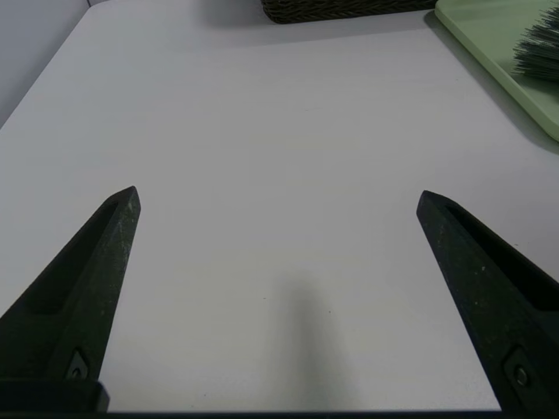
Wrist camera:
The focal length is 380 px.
[request] Say whether the spot at pixel (316, 153) is located less than 20 cm from the camera that shot this. Reply YES or NO.
[reply] NO.
[request] Please tell me the depth of the spot at pixel (77, 131) as seen from the camera. (Unit: centimetres) Tell me briefly.
[reply] Approximately 30.6 cm.
[request] How far away from the viewer does the spot at pixel (216, 308) sit? (Unit: centimetres) Tell me briefly.
[reply] Depth: 18.9 cm.
[request] How far back from the lens is the spot at pixel (549, 153)? (Unit: centimetres) Tell me briefly.
[reply] Depth: 25.9 cm.
